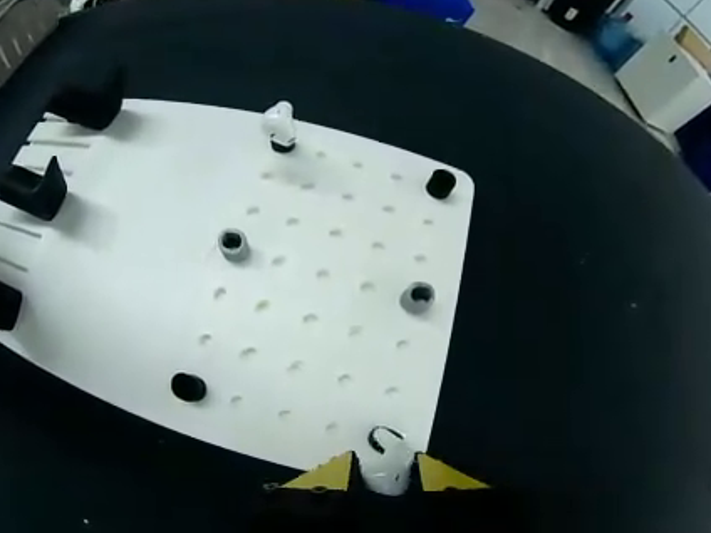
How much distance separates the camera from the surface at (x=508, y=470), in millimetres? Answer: ~137 millimetres.
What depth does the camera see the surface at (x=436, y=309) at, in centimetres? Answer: ~15.2 centimetres.
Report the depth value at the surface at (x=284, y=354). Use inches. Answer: ~5.4 inches.
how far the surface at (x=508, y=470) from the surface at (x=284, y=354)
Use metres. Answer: ~0.119 metres.
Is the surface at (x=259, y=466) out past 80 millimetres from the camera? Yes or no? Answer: Yes.
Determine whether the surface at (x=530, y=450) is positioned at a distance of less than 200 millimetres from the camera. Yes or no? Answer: Yes.
